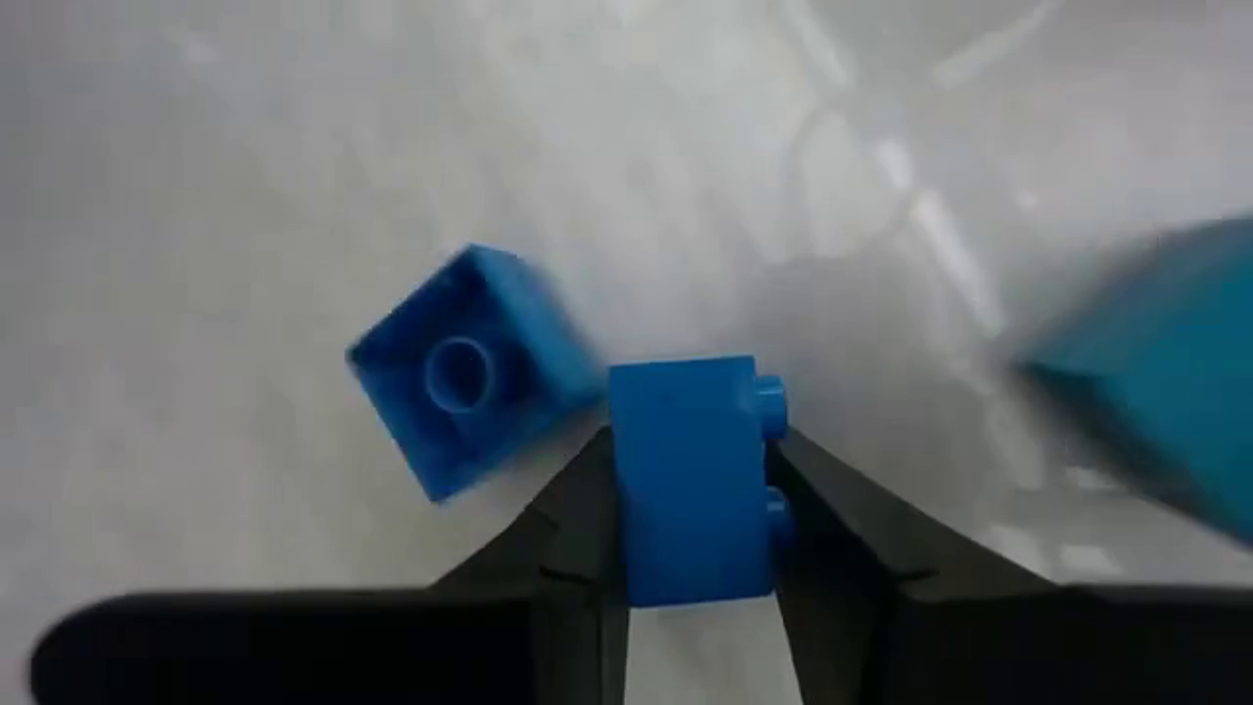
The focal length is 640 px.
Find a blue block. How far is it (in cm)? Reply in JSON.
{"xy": [476, 369], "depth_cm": 11.6}
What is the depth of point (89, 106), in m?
0.17
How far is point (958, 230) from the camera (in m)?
0.11
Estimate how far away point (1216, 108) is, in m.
0.10
